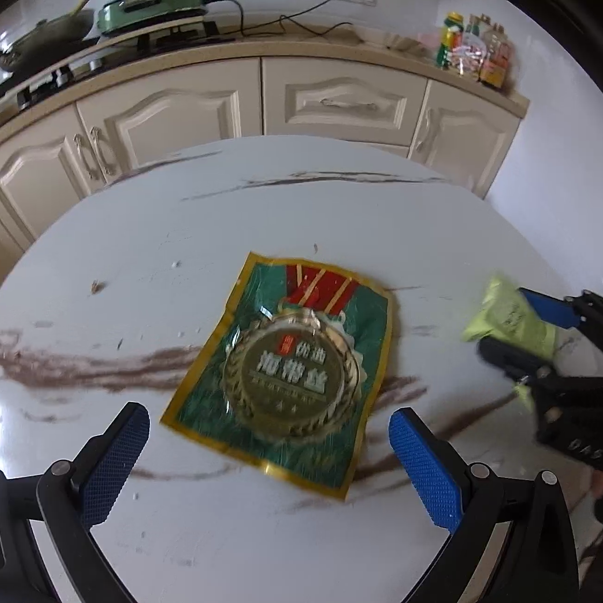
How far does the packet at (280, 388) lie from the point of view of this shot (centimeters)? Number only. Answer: 17.9
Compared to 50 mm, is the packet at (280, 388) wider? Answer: Yes
